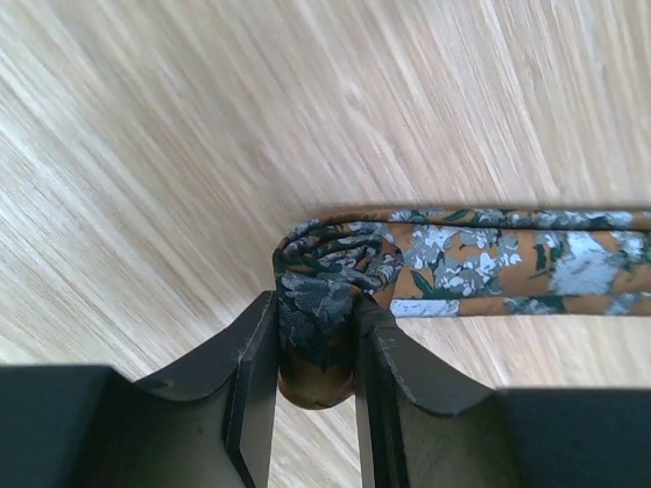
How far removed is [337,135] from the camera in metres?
0.17

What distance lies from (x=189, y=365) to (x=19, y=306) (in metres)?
0.09

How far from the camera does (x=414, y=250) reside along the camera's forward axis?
0.18 meters

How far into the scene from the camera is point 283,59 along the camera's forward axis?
5.95 inches

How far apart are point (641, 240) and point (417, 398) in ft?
0.69

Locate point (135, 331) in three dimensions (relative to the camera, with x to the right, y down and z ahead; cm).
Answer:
(-6.7, 3.1, 16.1)

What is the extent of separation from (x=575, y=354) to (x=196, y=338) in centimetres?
20.7

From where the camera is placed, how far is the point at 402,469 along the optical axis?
0.06m

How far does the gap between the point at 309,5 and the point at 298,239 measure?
77 millimetres

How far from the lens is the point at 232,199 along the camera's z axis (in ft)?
0.52

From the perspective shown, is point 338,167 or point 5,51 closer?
point 5,51

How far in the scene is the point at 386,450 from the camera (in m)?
0.07

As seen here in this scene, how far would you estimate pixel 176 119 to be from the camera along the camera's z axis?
0.476 ft

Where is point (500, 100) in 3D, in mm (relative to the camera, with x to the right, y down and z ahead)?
(71, -58, 185)

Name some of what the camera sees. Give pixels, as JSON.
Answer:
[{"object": "tie", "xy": [509, 261]}]

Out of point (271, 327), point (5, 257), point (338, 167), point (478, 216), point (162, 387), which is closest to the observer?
point (162, 387)

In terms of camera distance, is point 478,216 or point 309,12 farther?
point 478,216

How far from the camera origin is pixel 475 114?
0.18m
